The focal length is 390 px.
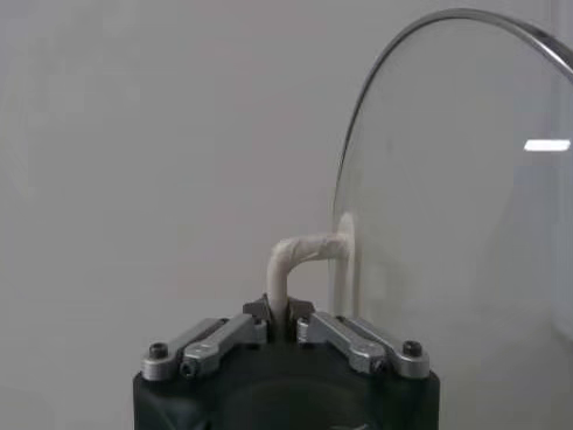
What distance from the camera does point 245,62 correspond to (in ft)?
1.752

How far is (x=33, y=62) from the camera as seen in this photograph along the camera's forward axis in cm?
53.7

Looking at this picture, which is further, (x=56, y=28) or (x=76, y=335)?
(x=76, y=335)

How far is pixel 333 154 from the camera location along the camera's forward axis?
549mm

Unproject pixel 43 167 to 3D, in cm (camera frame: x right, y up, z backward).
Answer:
(-37.0, 7.2, -55.3)

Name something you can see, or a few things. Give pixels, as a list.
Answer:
- lid [462,212]

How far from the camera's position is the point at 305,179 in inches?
21.81

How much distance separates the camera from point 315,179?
55.4 centimetres

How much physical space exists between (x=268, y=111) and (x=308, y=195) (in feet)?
0.431

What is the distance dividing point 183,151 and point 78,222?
0.199 m

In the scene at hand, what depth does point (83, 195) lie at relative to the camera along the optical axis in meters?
0.559

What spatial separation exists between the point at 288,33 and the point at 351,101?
12.7 cm

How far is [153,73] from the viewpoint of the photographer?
53.6 cm

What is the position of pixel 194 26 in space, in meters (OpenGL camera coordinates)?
(-0.130, 0.264, -0.527)

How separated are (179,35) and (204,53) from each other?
0.044 metres

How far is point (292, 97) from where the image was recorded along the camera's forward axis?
0.540 m
